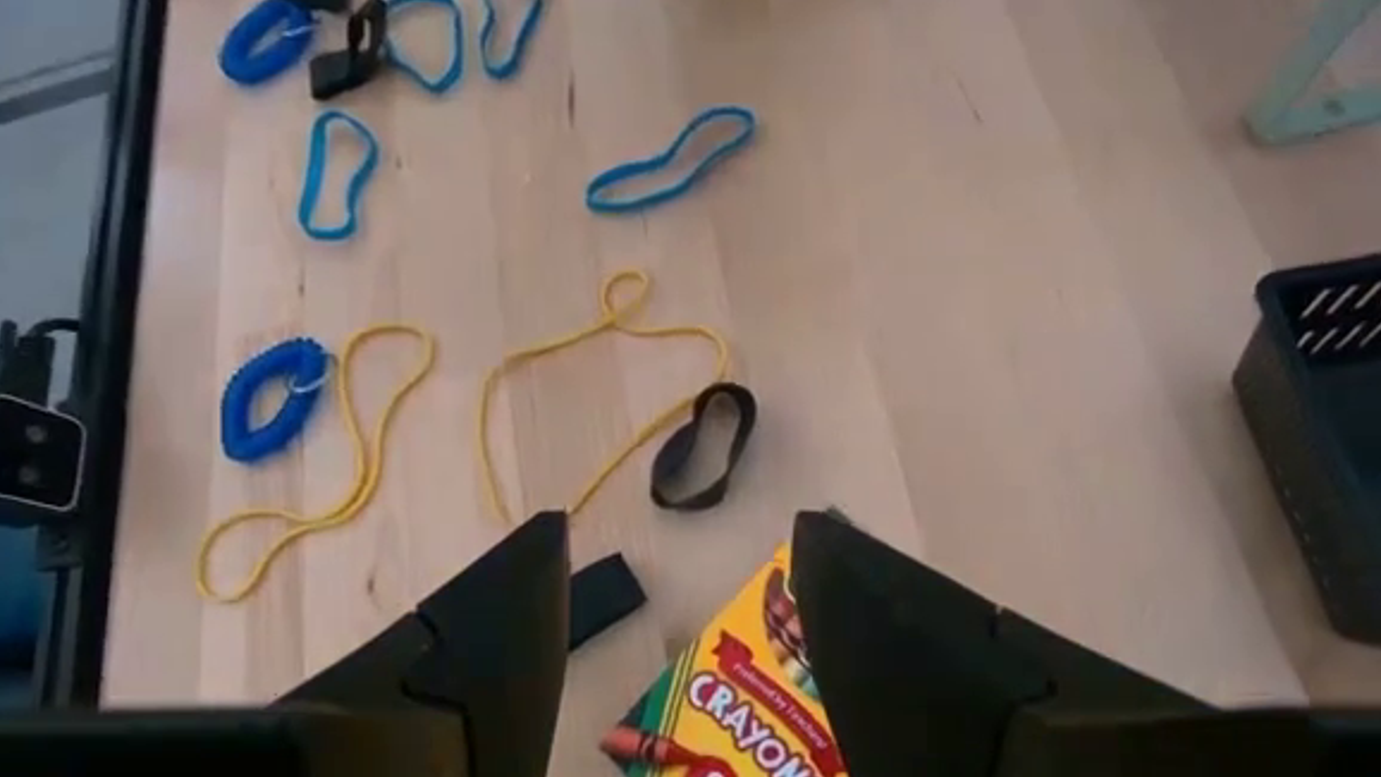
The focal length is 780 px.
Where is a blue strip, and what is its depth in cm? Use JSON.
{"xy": [720, 115], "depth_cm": 34.4}
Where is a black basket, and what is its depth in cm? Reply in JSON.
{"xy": [1308, 381], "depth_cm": 21.1}
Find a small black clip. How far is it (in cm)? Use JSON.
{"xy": [342, 70], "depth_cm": 39.2}
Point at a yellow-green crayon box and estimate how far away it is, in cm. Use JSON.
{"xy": [720, 744], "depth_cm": 25.0}
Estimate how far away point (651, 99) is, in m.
0.355
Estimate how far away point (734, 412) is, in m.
0.295
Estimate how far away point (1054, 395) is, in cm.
27.4
